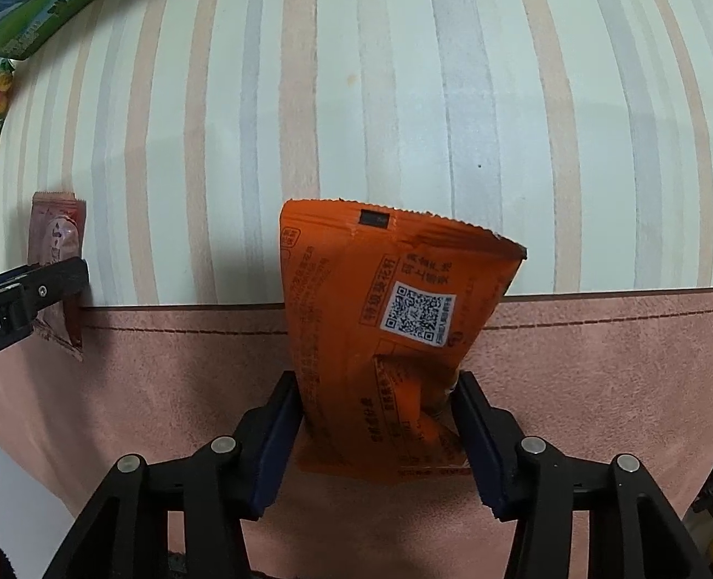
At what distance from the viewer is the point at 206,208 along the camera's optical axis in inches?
5.19

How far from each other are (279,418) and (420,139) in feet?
0.341

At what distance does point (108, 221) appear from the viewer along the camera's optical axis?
14.3 cm

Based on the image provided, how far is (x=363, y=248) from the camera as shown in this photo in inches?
3.33

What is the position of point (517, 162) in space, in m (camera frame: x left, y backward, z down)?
(-0.058, -0.107, -0.047)

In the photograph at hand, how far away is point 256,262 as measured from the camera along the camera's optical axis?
0.135 metres

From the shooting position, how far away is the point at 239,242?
5.26 inches

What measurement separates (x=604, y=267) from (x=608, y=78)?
3.21 inches

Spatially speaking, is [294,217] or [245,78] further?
[245,78]

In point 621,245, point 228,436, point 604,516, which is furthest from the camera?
point 621,245

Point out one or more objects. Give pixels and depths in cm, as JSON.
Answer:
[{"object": "orange snack packet", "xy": [379, 319], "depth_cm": 9.0}]

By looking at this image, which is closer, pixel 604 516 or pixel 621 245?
pixel 604 516

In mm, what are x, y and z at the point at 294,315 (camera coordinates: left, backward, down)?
(17, -94, 7)

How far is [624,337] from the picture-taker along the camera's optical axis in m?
0.117

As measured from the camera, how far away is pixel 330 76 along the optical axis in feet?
0.362

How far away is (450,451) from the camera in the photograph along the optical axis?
0.340 feet

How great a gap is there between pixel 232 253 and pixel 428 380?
0.093m

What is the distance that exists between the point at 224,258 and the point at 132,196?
0.213 ft
